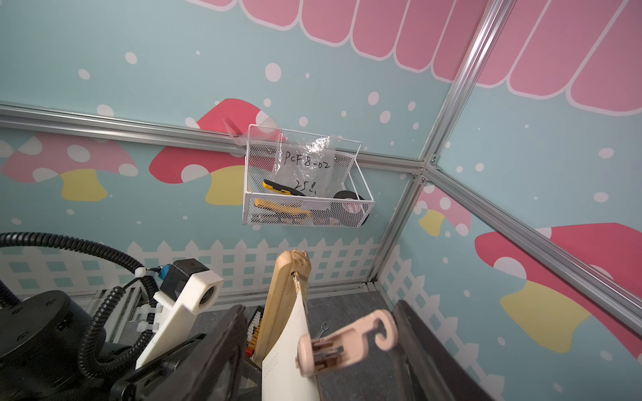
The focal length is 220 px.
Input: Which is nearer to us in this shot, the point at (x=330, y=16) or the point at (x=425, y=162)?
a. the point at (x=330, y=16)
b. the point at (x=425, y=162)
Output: a. the point at (x=330, y=16)
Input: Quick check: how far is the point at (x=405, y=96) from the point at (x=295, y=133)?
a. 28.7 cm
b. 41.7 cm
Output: a. 28.7 cm
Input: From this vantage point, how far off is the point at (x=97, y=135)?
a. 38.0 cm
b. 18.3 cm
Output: a. 38.0 cm
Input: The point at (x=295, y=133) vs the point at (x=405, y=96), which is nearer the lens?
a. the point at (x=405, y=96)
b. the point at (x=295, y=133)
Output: b. the point at (x=295, y=133)
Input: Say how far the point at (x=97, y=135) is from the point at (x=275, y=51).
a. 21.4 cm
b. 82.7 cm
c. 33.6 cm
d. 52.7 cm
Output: c. 33.6 cm
